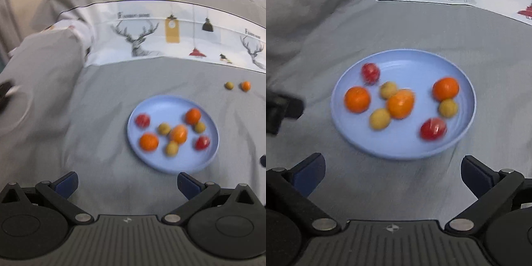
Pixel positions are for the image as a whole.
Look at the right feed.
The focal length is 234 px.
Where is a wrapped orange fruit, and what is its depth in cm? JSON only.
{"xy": [400, 104], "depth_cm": 29.9}
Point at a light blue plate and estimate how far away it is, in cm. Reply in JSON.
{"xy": [396, 149], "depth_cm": 28.7}
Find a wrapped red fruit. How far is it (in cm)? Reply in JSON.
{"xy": [370, 73], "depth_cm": 35.0}
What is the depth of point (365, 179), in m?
0.266
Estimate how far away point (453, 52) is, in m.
0.416
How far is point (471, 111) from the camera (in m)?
0.296
